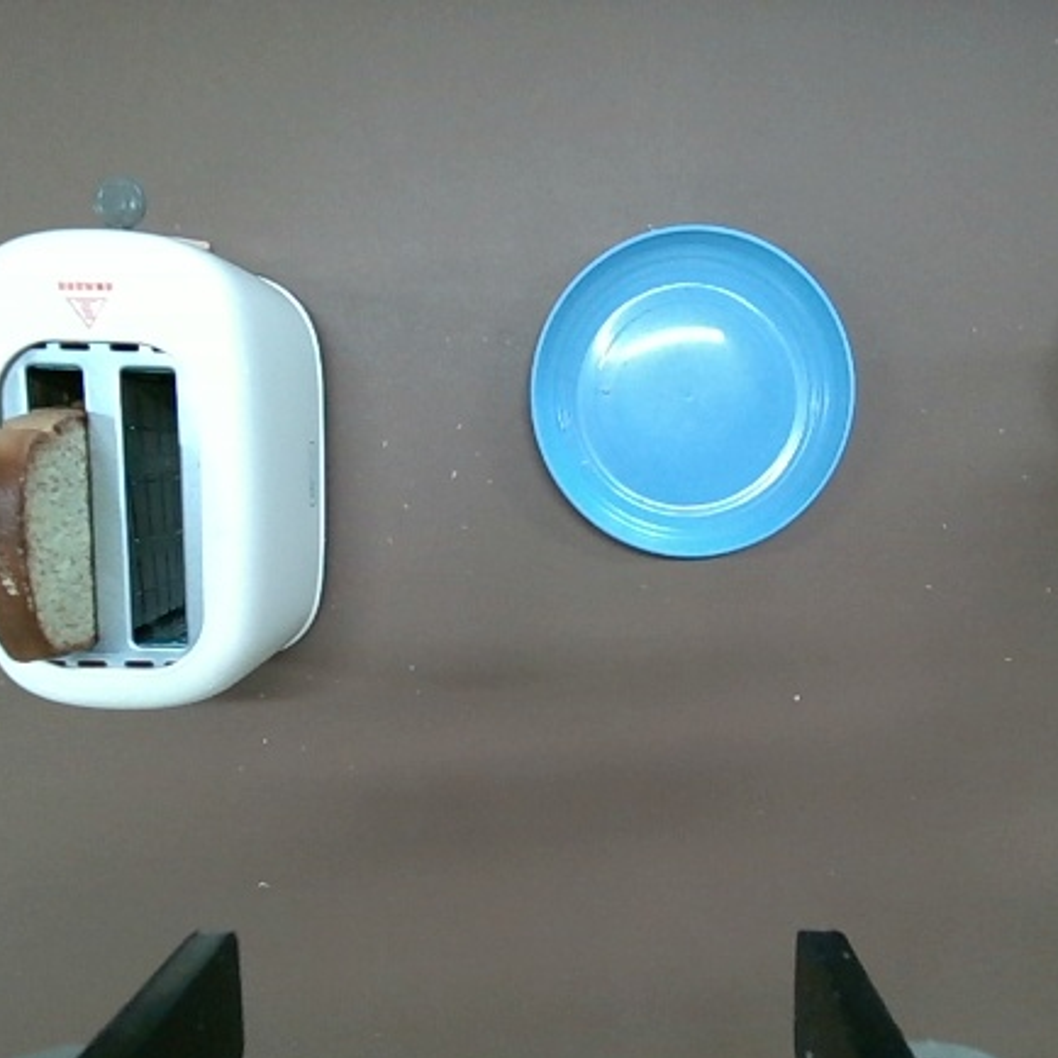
Starting at the middle of the photo, does the path to the toaster head towards or away from the right border? Format: JSON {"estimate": "away from"}
If air were blown at the toaster from the outside inward toward the photo's middle, which way would the toaster be pushed, right or left? Format: JSON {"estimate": "right"}
